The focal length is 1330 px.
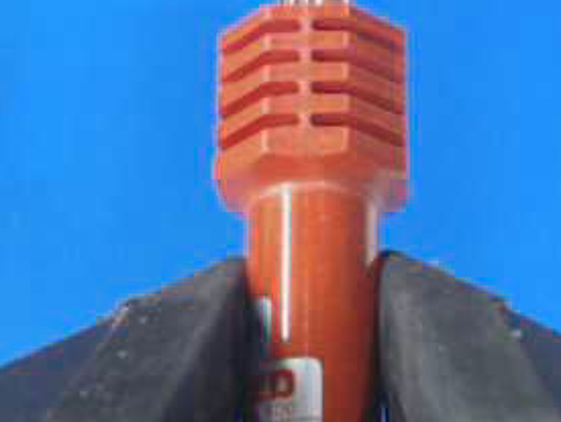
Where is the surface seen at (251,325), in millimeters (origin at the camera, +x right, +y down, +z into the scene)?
(-3, 13, 151)

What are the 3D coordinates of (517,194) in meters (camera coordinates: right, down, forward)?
(0.055, -0.004, 0.307)

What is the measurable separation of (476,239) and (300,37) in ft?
0.518

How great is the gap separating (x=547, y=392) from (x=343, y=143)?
0.060m

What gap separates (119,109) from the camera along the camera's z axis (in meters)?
0.328

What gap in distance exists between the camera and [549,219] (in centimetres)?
30.3

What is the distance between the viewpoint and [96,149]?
0.324 metres

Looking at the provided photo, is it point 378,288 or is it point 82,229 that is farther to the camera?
point 82,229

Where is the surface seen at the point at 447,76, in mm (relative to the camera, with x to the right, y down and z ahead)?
(41, -33, 325)

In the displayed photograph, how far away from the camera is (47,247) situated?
31.4 centimetres

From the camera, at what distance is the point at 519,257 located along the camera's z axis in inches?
11.83

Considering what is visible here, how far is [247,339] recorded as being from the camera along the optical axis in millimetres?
151

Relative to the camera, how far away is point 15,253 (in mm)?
315

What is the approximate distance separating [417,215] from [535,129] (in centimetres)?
3.5

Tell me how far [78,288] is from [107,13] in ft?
0.250

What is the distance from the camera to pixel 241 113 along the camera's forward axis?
0.513 feet

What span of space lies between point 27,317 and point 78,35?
0.253 ft

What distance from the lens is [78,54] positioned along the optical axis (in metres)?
0.337
